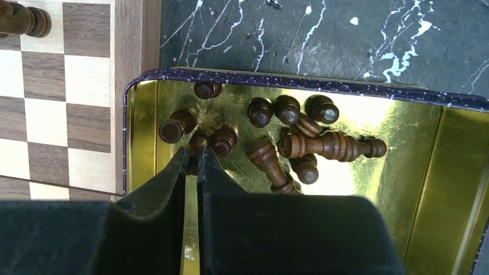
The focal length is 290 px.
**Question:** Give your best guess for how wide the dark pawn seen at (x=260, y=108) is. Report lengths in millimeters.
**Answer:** 15

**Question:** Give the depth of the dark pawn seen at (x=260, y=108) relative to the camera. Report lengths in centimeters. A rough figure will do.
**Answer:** 16

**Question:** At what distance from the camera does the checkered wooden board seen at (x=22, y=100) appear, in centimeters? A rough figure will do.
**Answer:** 19

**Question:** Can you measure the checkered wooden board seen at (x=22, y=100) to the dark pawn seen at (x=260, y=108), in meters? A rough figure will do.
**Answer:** 0.15

